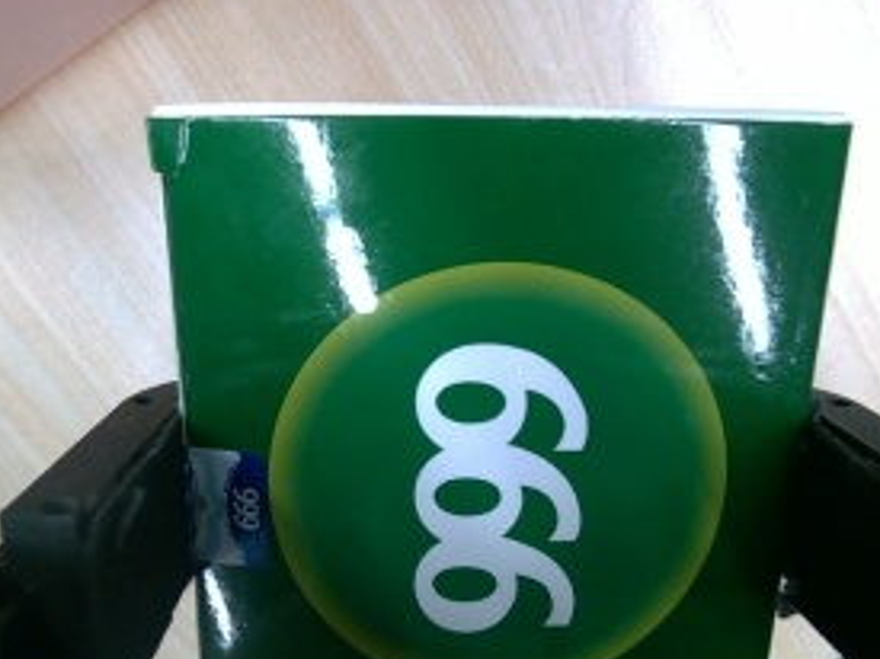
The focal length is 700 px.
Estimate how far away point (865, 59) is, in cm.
18.3
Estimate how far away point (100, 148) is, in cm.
18.0
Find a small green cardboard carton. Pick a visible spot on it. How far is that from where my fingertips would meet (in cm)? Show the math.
Where the fingertips would meet: at (469, 407), depth ≈ 11.2 cm
Small green cardboard carton: at (504, 292), depth ≈ 7.6 cm
Forward = object depth - fingertip depth = 7.6 - 11.2 = -3.6 cm
Right of the fingertips ≈ 0.1 cm
Down from the fingertips ≈ -1.5 cm
Straight-line distance = √(forward² + right² + down²) = √((-3.6)² + 0.1² + (-1.5)²) = 3.9 cm
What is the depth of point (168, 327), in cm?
19.3
